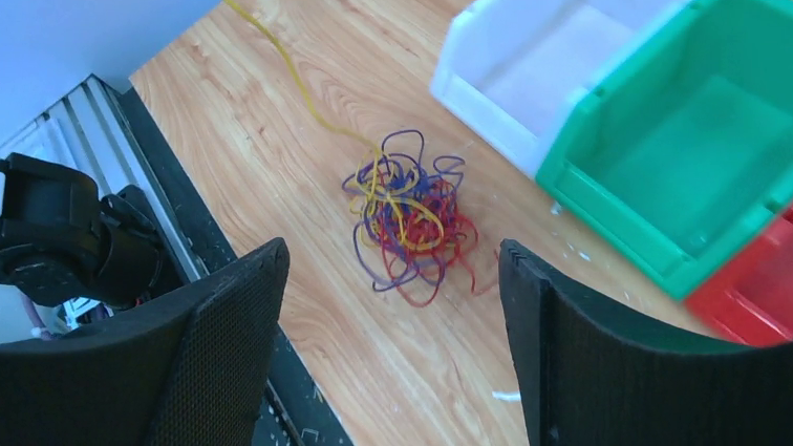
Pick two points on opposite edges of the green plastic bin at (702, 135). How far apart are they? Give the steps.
Real span ≈ 12.3 cm
Edges: (641, 47), (790, 199)
Span in pixels = √((790 − 641)² + (199 − 47)²) = 213 px
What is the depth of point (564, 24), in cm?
40.9
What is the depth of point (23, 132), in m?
0.562
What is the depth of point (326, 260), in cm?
38.0
